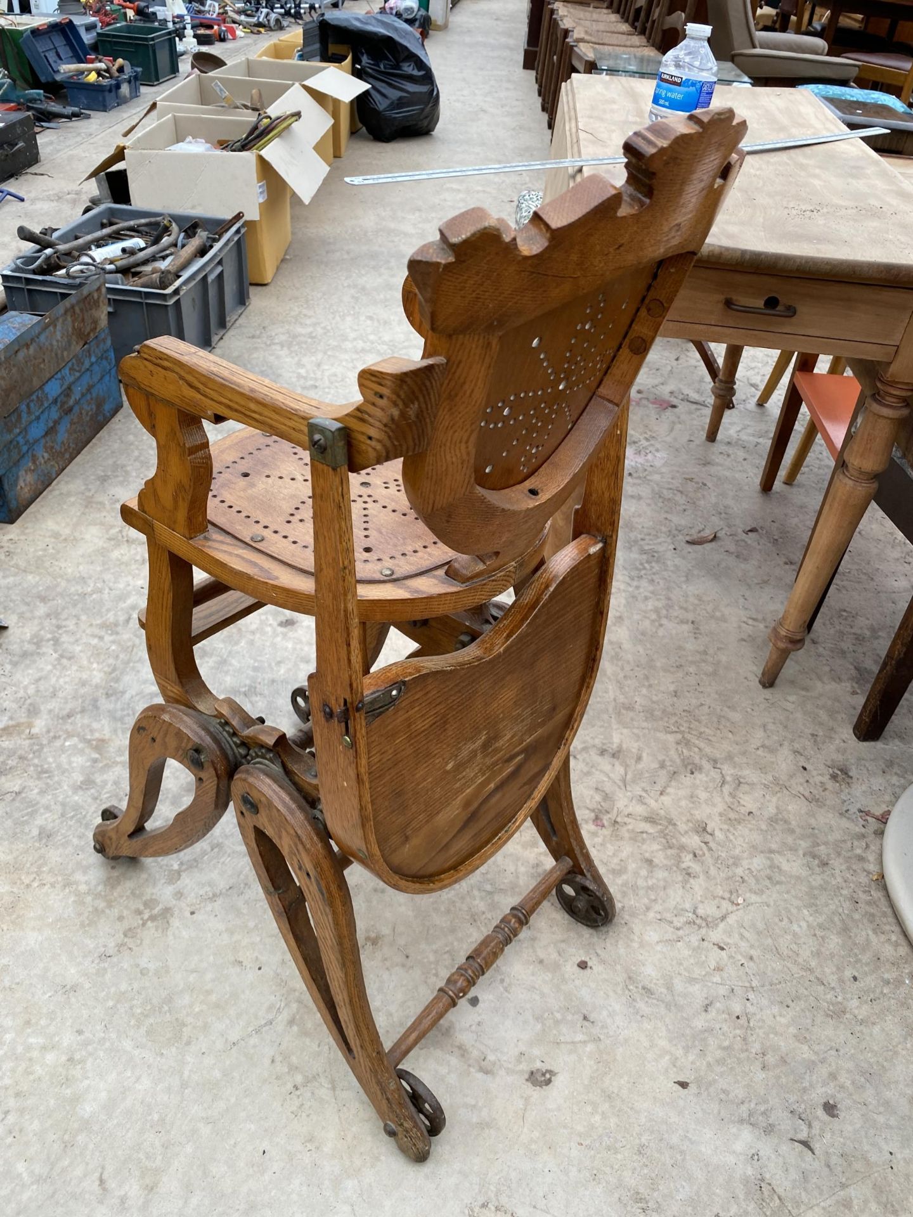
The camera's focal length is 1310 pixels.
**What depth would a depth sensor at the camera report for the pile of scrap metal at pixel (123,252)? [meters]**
I'd estimate 3.10 meters.

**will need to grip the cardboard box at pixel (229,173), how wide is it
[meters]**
0.43 meters, roughly.

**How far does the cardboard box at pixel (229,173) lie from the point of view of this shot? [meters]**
About 3.25 meters from the camera.

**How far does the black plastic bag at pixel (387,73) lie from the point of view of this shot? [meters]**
The black plastic bag at pixel (387,73) sits about 4.88 meters away.

